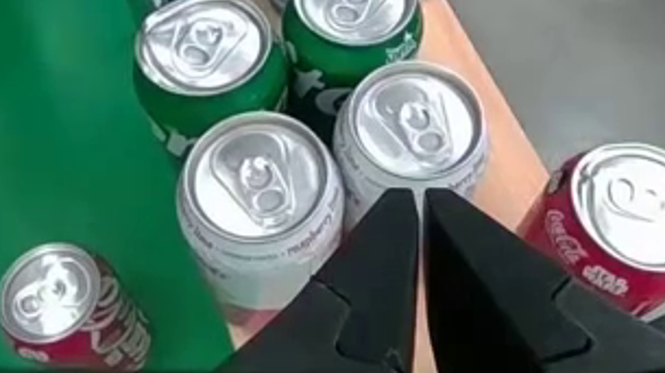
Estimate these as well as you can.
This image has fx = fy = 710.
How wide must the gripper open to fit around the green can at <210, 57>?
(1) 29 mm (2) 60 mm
(2) 60 mm
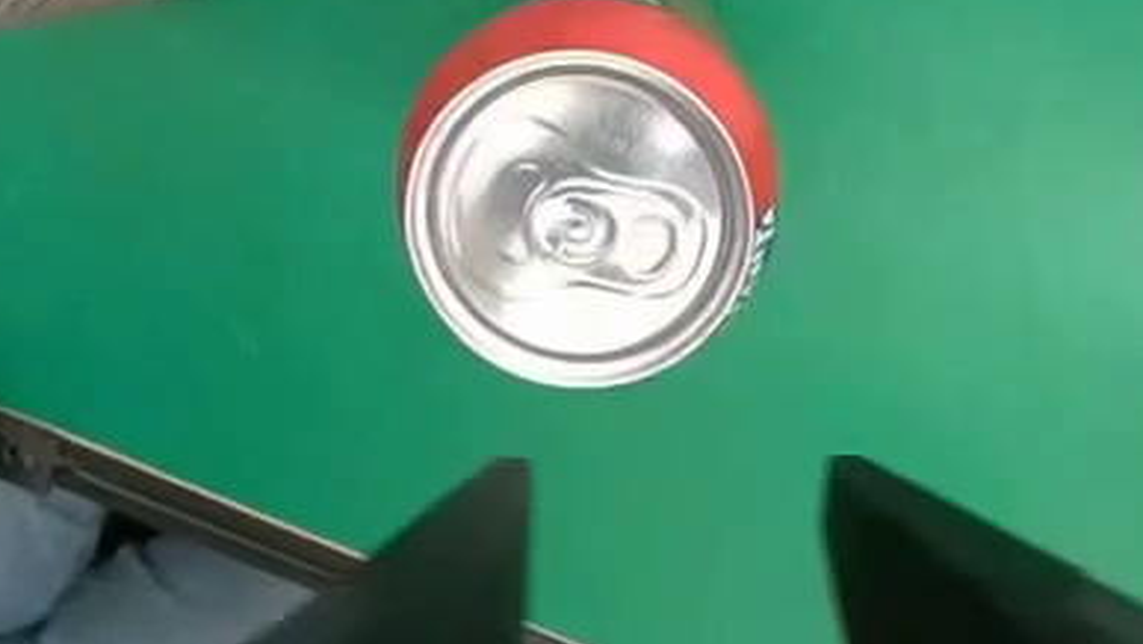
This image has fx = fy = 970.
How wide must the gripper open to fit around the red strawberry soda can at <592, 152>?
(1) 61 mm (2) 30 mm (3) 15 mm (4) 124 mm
(1) 61 mm
